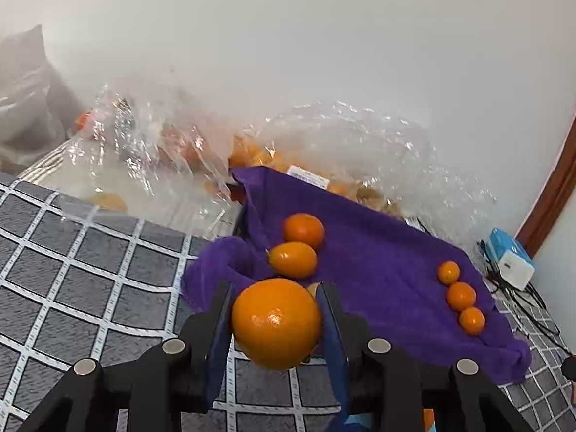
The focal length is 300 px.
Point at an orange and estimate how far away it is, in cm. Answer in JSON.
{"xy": [275, 320], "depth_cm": 9.3}
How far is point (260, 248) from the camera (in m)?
0.262
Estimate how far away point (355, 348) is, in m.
0.076
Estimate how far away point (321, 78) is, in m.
0.436
